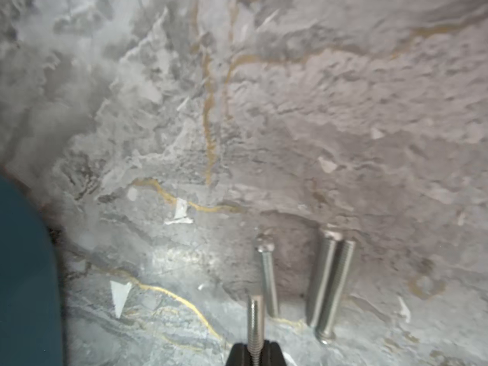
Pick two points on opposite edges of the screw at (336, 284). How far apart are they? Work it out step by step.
Actual span ≈ 4.2 cm
Endpoints: (323, 343), (347, 239)
Apparent span = √((347 − 323)² + (343 − 239)²) = 107 px
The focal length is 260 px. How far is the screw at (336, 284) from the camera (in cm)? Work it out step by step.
Depth = focal length × actual span / apparent span = 260 × 4.2 / 107 = 10.2 cm
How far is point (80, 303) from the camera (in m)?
0.120
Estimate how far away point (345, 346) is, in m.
0.118
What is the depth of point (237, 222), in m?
0.105
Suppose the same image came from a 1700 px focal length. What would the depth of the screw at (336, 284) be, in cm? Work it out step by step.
Depth = focal length × actual span / apparent span = 1700 × 4.2 / 107 = 66.7 cm
